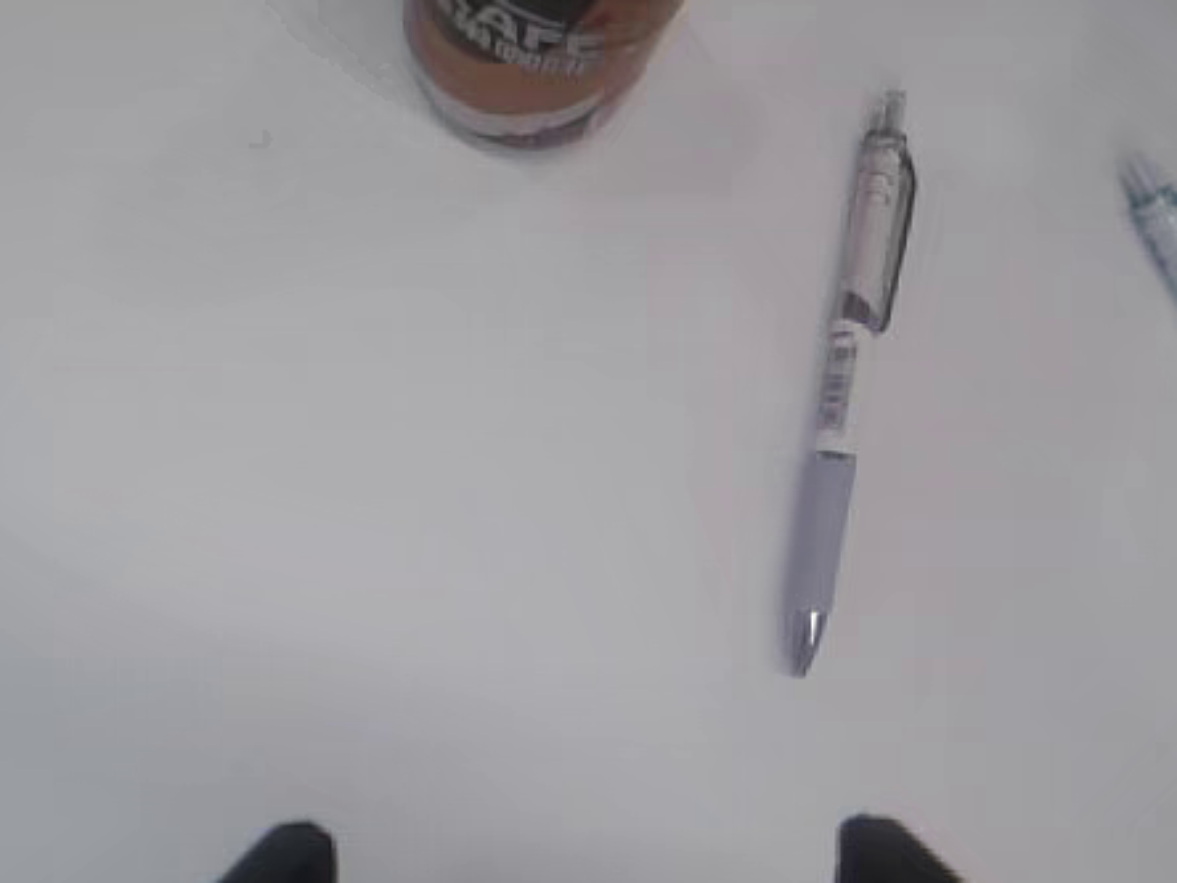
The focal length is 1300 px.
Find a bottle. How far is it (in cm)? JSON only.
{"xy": [523, 59], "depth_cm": 24.9}
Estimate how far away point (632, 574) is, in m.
0.300
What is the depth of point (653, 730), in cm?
29.9
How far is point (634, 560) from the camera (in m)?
0.300
